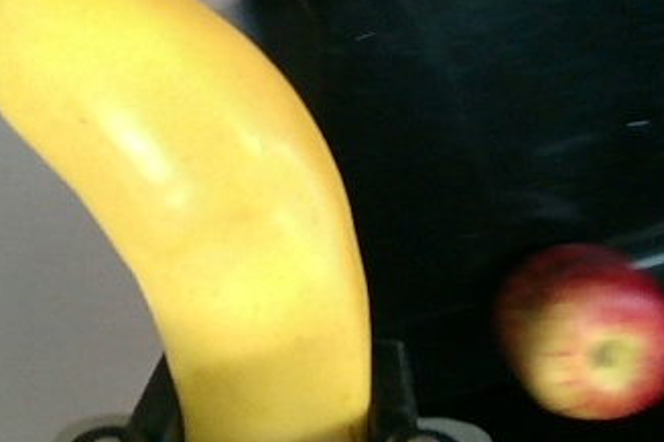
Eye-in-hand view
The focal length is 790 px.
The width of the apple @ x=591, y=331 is 2.8 inches.
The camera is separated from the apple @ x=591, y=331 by 12.6 inches.
